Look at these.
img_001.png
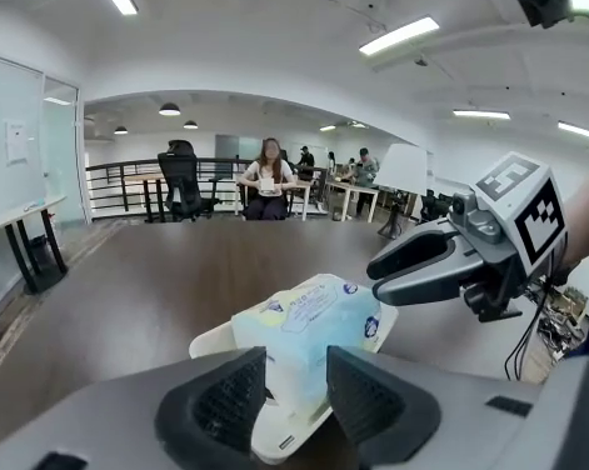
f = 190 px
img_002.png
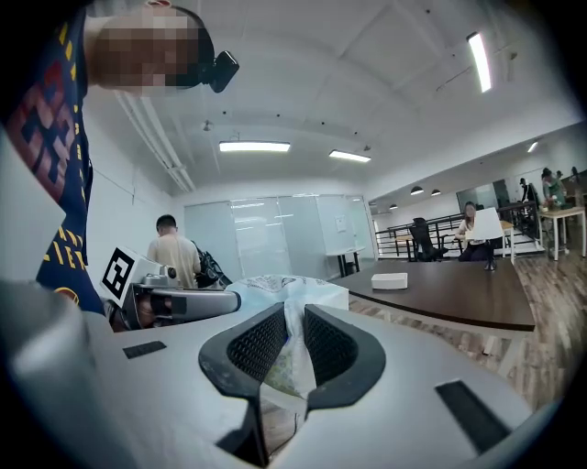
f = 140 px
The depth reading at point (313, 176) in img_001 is 15 feet.
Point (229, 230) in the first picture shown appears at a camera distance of 2 feet.
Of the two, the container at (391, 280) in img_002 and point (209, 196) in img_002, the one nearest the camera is the container at (391, 280) in img_002.
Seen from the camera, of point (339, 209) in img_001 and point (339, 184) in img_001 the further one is point (339, 209) in img_001.
